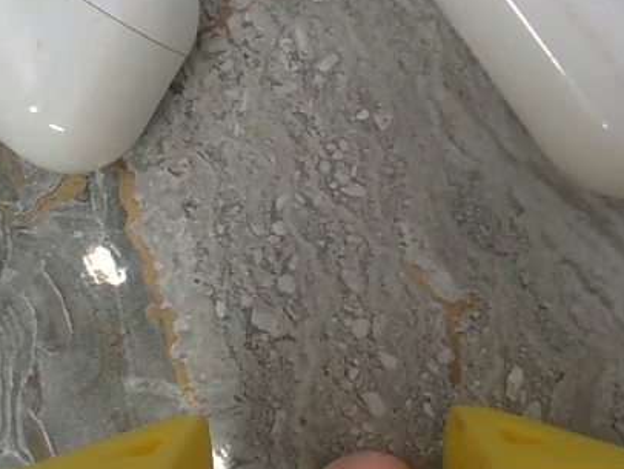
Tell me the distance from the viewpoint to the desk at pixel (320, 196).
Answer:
0.10 m
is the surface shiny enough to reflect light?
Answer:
yes, there's a bright glare spot on the left side of it.
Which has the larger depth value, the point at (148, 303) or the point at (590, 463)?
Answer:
The point at (148, 303)
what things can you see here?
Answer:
there are two glossy white rounded objects, a grey stone-patterned surface, two yellow gripper fingers and a bit of something pinkish at the bottom edge.
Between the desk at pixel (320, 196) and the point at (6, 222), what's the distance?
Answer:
0.07 m
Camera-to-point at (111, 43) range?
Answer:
0.09 m
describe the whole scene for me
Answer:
the camera looks down at a polished grey surface with a marbled stone pattern and some tan veins. two smooth white objects poke in from the top corners, and yellow gripper tips show at the bottom with a small pinkish rounded shape between them.
